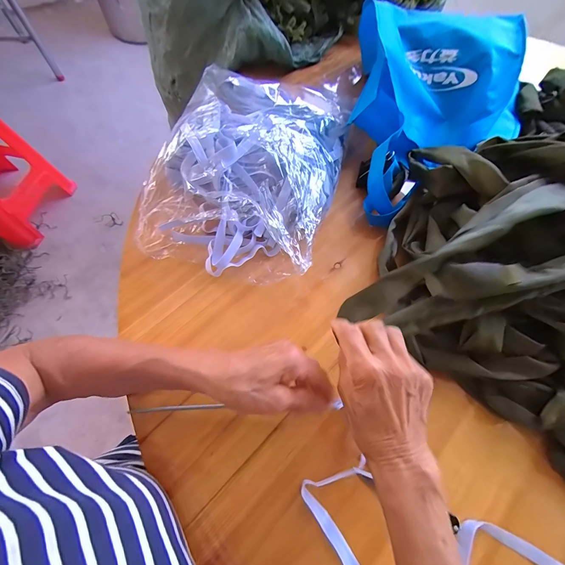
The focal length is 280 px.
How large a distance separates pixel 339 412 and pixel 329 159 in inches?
12.65

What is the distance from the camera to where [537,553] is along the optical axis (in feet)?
0.870

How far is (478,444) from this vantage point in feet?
0.993

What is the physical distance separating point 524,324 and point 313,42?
64.3 centimetres

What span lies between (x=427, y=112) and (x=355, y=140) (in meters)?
0.120

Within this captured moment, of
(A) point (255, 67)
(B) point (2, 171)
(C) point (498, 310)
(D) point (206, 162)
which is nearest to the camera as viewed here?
(C) point (498, 310)

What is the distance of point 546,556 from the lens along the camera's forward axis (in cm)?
26.5

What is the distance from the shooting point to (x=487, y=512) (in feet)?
0.915

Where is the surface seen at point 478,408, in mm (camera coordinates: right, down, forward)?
(222, 144, 318)

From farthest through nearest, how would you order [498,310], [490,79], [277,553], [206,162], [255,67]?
1. [255,67]
2. [490,79]
3. [206,162]
4. [498,310]
5. [277,553]

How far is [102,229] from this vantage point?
1276mm

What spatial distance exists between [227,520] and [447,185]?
0.453m

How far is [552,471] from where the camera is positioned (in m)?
0.298

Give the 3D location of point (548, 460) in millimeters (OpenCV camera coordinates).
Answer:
(285, 191, 299)

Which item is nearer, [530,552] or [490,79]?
[530,552]

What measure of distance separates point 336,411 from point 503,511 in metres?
0.187

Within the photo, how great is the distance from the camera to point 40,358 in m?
0.263

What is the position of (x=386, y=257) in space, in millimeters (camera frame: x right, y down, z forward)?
(138, -33, 369)

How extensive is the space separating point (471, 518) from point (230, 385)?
0.277m

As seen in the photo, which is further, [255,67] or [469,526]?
[255,67]

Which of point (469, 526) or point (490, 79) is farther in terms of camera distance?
point (490, 79)

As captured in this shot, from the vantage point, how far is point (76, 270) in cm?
121.6

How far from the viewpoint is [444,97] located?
0.474 meters
